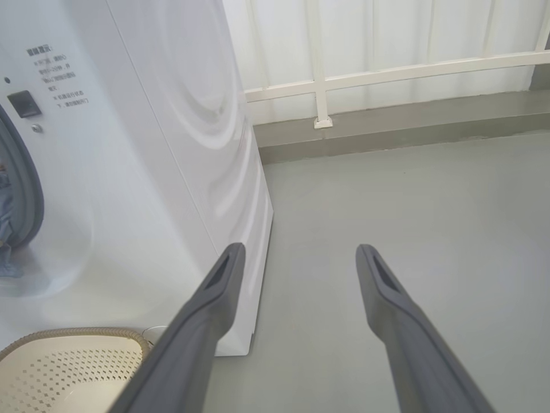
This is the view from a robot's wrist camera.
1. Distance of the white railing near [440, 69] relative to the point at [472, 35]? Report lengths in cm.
14.5
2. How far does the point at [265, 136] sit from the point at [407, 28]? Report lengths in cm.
64.5
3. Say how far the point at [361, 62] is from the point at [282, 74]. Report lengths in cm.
30.4
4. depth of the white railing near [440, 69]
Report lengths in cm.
104.0
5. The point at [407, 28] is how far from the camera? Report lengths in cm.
100.8
